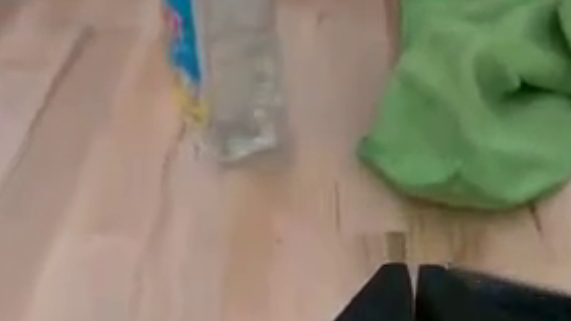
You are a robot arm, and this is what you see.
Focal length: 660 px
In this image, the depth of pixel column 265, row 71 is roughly 35 cm.
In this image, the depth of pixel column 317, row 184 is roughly 36 cm.
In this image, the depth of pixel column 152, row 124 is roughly 41 cm.
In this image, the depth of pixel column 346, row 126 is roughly 40 cm.
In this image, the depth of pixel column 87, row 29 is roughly 49 cm.
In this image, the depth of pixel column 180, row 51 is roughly 33 cm.
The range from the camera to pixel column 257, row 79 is 34 cm.
